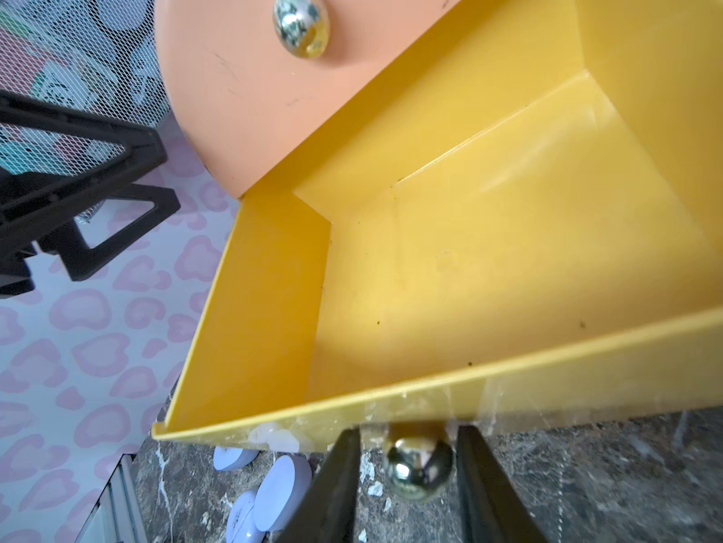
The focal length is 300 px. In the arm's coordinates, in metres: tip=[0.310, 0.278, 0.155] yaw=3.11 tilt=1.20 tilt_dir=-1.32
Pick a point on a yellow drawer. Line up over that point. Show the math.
Yellow drawer: pixel (543, 240)
Going straight down, the gripper lands at: (405, 445)
Error right in the image ≈ 0.053 m
Error up in the image ≈ 0.081 m
Image right, in the arm's axes = (cos(yaw), sin(yaw)) = (cos(3.11), sin(3.11)) = (-1.000, 0.032)
Image up, in the arm's axes = (-sin(yaw), cos(yaw)) = (-0.032, -1.000)
Move = error right * image right + error up * image up = 0.053 * (-1.000, 0.032) + 0.081 * (-0.032, -1.000) = (-0.056, -0.079) m
New position = tip + move = (0.310, 0.278) + (-0.056, -0.079) = (0.254, 0.199) m
Length of the move = sqrt((-0.056)^2 + (-0.079)^2) = 0.097 m
Lined up before moving (within 0.02 m)? 0.097 >= 0.02, so no
